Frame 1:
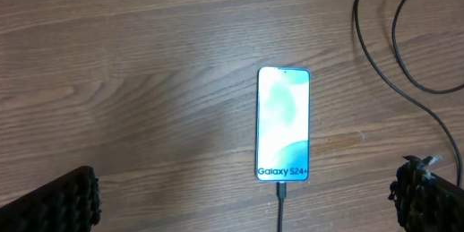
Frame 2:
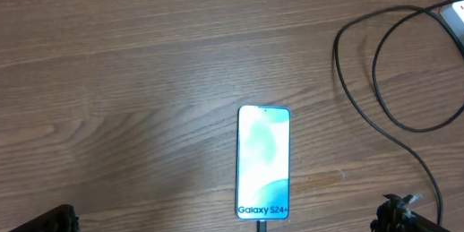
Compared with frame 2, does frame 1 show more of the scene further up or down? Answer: down
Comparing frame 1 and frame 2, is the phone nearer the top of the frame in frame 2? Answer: no
